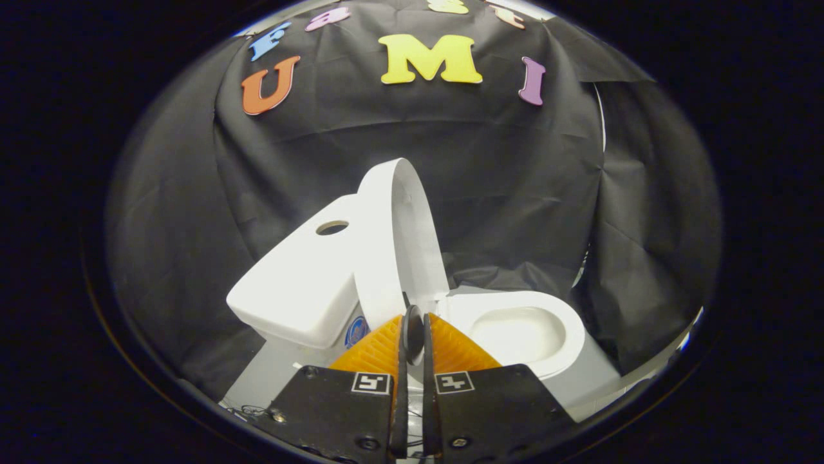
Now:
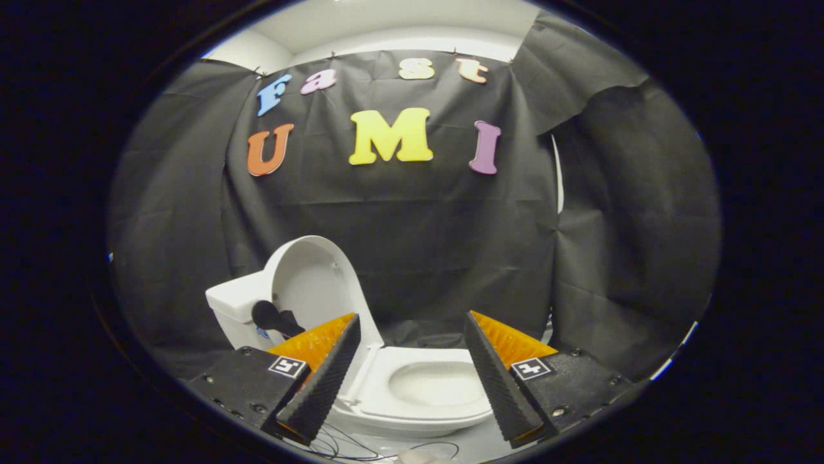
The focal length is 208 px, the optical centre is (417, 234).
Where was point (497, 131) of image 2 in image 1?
[542, 69]
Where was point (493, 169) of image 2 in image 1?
[540, 101]
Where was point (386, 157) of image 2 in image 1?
[428, 76]
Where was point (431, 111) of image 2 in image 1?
[475, 40]
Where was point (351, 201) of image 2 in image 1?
[385, 123]
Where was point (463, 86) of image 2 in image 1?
[503, 26]
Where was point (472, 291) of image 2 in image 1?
[515, 219]
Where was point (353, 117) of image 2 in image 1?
[380, 40]
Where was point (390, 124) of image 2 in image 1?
[429, 46]
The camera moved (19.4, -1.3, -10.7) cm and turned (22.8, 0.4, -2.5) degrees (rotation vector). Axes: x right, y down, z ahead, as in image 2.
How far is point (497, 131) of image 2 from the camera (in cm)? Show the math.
In image 1: (542, 69)
Lens distortion: too large to triangulate
Estimated depth ≈ 86.8 cm
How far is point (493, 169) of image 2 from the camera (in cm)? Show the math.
In image 1: (540, 101)
Lens distortion: too large to triangulate
Estimated depth ≈ 91.6 cm
